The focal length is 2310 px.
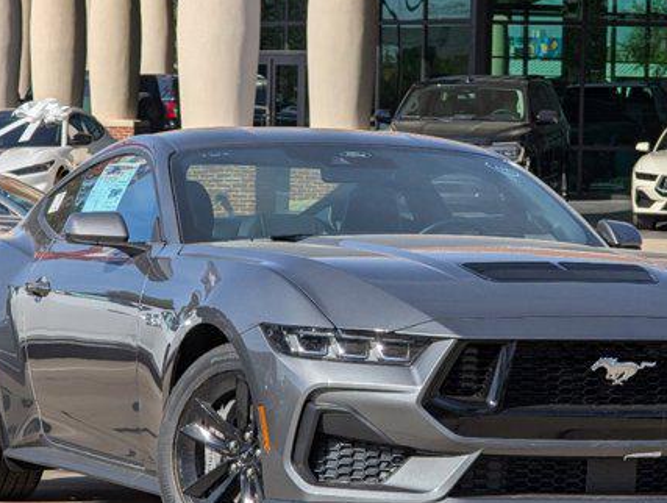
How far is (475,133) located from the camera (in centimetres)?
2907

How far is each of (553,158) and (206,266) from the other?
76.6ft

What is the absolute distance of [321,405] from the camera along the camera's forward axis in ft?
21.9

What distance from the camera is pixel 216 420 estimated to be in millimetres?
7152

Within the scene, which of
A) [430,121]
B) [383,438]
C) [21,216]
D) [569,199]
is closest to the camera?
[383,438]

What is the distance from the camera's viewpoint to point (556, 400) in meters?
6.74

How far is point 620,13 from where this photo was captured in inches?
1645

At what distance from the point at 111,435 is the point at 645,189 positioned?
78.2ft

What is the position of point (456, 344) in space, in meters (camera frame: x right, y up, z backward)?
(0.35, -0.27, -6.63)

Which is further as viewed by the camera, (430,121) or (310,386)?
(430,121)

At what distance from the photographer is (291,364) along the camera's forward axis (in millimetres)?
6757

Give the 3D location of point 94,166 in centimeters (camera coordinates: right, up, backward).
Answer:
(-91, 32, -883)

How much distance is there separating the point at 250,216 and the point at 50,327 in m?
0.89

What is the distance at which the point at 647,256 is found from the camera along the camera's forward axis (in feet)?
25.0

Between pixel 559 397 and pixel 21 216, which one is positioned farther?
pixel 21 216

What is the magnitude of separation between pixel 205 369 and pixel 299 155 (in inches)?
52.0

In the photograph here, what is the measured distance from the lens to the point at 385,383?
6.62 m

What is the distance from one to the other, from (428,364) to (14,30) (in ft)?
103

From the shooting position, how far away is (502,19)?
42962 mm

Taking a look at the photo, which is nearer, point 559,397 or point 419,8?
point 559,397

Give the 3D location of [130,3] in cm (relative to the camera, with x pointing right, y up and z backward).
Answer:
(-406, 495, -4640)

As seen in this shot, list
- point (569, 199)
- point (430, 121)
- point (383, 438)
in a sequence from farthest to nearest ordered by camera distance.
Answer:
point (569, 199) > point (430, 121) > point (383, 438)

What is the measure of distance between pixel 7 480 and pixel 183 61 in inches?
842
